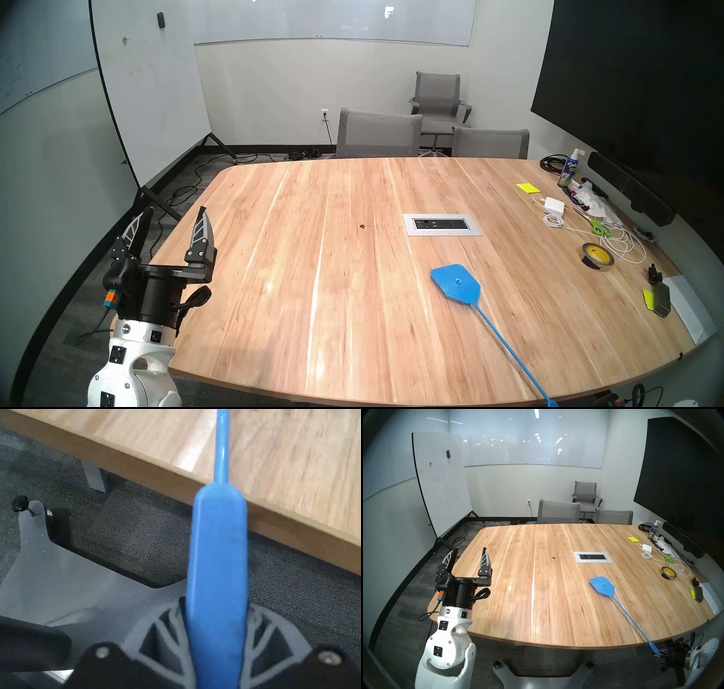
* **Euclidean the blue fly swatter @ <219, 563>–the spot at <166, 427> (inches):** 4.0
* **the spot at <88, 491> depth value (inches):** 42.6
* **additional distance the spot at <166, 427> beyond the blue fly swatter @ <219, 563> (inches):** 2.2
* **front-most of the spot at <40, 431>, the spot at <26, 438>:** spot at <40, 431>
